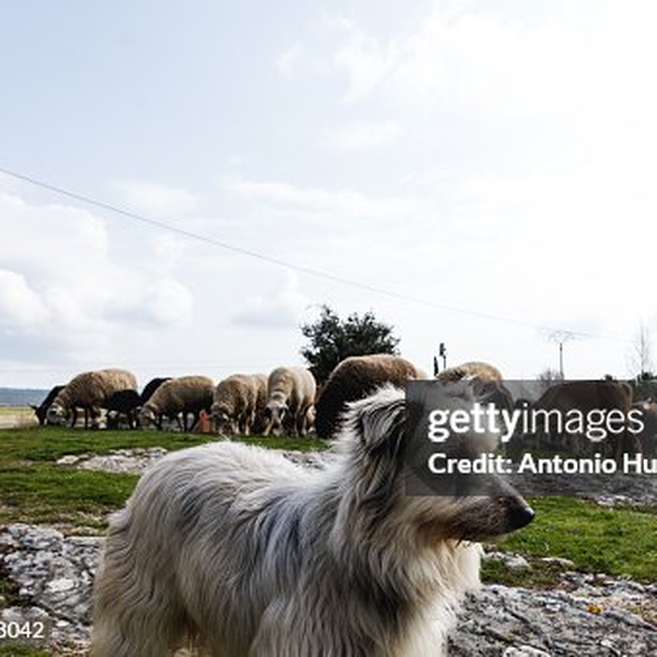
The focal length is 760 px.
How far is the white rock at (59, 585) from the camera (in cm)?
662.1
